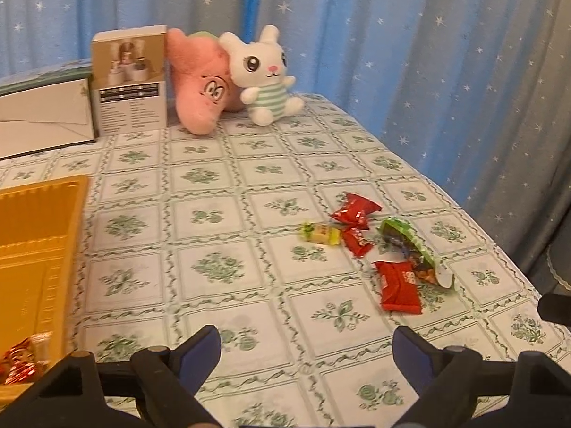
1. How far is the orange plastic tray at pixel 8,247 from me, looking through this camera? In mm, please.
~318 millimetres.
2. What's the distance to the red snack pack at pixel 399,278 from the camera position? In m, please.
~0.347 metres.
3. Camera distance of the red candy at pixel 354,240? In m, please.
~0.396 metres.
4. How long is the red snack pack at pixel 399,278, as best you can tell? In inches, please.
~2.0 inches.
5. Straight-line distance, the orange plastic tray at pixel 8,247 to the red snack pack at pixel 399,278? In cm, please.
~46.3 centimetres.
